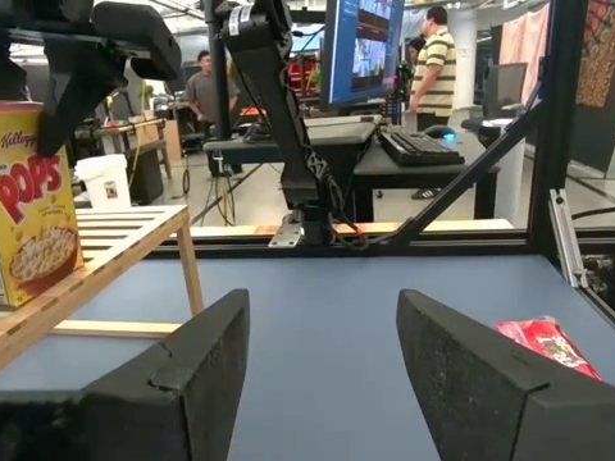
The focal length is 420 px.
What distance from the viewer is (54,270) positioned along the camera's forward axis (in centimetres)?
28.7

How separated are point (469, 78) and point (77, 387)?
16.154 feet

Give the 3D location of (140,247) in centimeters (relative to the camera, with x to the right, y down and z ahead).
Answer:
(-15.2, 1.6, 36.9)

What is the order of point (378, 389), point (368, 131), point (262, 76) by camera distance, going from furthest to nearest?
point (368, 131), point (262, 76), point (378, 389)

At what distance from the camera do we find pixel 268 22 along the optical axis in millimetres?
489

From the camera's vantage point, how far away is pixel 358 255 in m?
0.713

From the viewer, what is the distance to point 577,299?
21.32 inches

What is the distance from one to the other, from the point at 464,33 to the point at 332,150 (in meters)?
4.160

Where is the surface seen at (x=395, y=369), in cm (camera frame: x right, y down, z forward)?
(9.1, 14.5, 43.6)

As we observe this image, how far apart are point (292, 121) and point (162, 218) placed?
0.838ft

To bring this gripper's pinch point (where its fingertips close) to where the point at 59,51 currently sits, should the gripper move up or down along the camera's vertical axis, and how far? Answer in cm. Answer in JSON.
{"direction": "up", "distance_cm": 13.4}

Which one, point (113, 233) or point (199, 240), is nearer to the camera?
point (113, 233)

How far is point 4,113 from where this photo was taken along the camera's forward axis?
24.8 cm

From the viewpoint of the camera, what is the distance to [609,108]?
368.1cm

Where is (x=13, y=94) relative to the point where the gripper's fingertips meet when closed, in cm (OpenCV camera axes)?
(-22.0, -12.0, 18.1)

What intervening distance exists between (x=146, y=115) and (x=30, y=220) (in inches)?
204.07

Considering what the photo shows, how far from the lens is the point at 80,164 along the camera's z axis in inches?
150.74

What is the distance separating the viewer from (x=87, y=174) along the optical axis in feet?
12.612

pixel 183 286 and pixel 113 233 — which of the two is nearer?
pixel 113 233

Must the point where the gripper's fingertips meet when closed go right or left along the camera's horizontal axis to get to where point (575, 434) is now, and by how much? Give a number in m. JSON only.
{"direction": "right", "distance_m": 0.027}

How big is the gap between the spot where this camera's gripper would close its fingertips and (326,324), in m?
0.425

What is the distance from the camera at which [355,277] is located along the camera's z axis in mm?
642

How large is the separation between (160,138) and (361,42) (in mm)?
4465

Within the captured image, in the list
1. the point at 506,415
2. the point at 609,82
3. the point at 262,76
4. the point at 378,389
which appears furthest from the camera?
the point at 609,82

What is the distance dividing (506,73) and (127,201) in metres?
4.157

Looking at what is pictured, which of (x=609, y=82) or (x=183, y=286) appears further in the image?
(x=609, y=82)

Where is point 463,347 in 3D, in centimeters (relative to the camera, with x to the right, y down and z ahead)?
(2.7, 2.1, 7.5)
